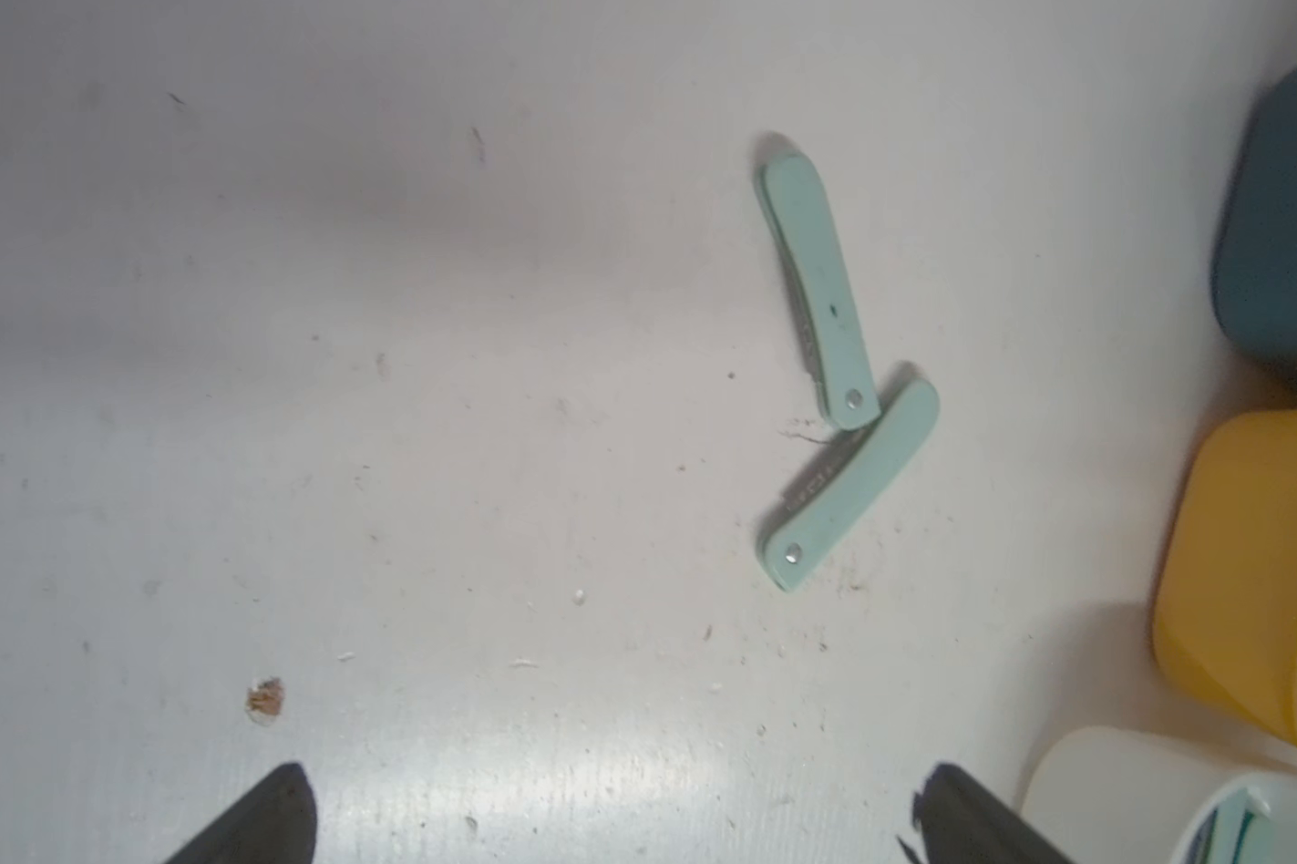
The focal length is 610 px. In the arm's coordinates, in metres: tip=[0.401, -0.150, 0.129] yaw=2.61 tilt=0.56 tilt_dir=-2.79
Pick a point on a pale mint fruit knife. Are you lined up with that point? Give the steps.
Pale mint fruit knife: pixel (832, 500)
Spot straight below the gripper: (465, 590)
Error right in the image ~ 0.140 m
Error up in the image ~ 0.021 m
Image right, in the arm's axes = (cos(yaw), sin(yaw)) = (cos(2.61), sin(2.61)) = (-0.862, 0.507)
Image up, in the arm's axes = (-sin(yaw), cos(yaw)) = (-0.507, -0.862)
Move = error right * image right + error up * image up = 0.140 * (-0.862, 0.507) + 0.021 * (-0.507, -0.862) = (-0.131, 0.053) m
Target = tip + move = (0.401, -0.150) + (-0.131, 0.053) = (0.270, -0.097) m
Distance to move = sqrt((-0.131)**2 + 0.053**2) = 0.141 m
Lined up (within 0.02 m)? 0.141 >= 0.02, so no
